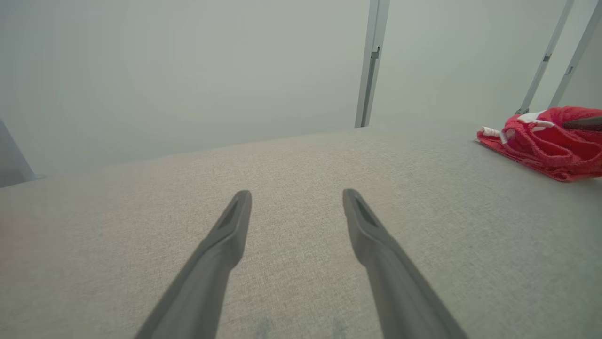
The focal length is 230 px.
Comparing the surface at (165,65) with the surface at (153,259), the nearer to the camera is the surface at (153,259).
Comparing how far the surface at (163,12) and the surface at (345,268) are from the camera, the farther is the surface at (163,12).
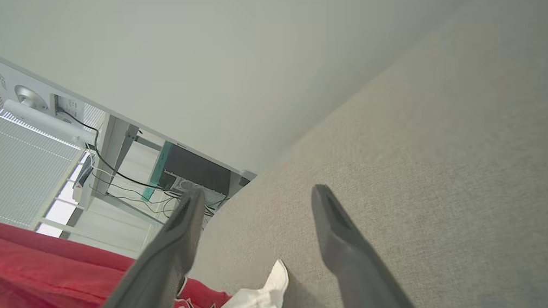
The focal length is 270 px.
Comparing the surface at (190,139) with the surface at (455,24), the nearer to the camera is the surface at (455,24).
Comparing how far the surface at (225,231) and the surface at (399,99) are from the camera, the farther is the surface at (225,231).
